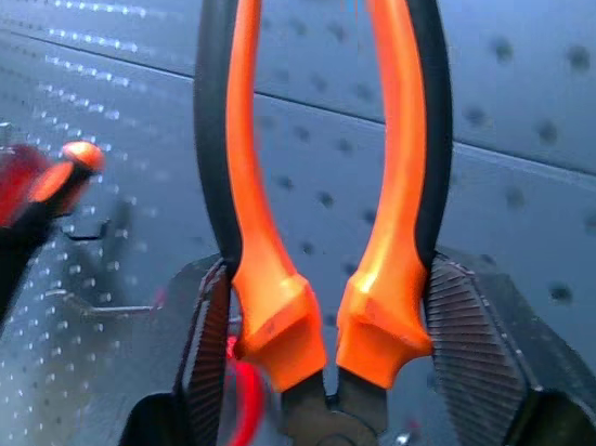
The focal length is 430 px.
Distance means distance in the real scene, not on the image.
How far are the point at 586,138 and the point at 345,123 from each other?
8.8 centimetres

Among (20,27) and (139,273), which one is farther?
(20,27)

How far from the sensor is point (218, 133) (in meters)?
0.086

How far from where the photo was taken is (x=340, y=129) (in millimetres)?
188

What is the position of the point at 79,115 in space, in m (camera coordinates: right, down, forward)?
(-0.172, -0.085, 0.331)

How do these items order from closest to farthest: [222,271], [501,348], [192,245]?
[501,348], [222,271], [192,245]

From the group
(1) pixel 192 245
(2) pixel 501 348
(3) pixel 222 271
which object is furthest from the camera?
(1) pixel 192 245

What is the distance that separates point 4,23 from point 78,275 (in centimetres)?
32.5

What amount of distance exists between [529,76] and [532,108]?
1.1cm

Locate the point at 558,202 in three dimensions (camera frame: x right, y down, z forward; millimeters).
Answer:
(86, -7, 143)

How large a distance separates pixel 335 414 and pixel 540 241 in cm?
10.0

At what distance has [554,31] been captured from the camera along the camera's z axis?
5.72 inches

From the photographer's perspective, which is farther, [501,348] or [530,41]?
[530,41]

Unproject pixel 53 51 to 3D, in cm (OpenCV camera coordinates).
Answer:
(-21.6, -15.3, 37.1)

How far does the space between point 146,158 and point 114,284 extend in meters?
0.089

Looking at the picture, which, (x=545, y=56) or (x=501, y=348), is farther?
(x=545, y=56)

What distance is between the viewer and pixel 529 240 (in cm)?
14.7

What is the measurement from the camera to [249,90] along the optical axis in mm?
87

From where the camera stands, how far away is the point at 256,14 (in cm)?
8.7

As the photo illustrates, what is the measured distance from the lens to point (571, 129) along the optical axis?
0.142 m

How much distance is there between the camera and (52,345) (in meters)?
0.339

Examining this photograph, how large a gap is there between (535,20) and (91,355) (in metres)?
0.322

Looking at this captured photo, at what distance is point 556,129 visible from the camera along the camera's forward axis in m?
0.144
